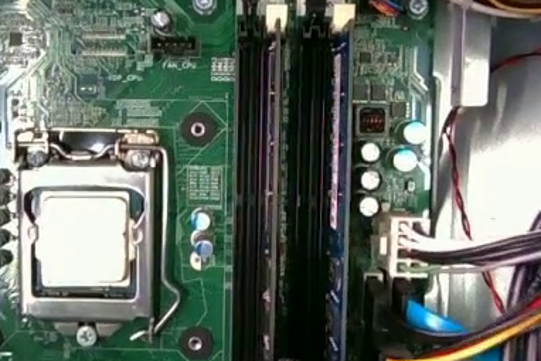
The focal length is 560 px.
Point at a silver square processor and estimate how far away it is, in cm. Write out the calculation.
Location: (82, 248)
Edge pixels: (82, 191), (82, 288)
Apparent span = 288 - 191 = 97 px
Physical span ≈ 3.3 cm
Distance from the camera = focal length × physical span / apparent span = 560 × 3.3 / 97 = 19.1 cm
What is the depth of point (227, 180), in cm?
19.5
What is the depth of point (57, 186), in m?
0.191
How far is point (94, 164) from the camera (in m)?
0.190
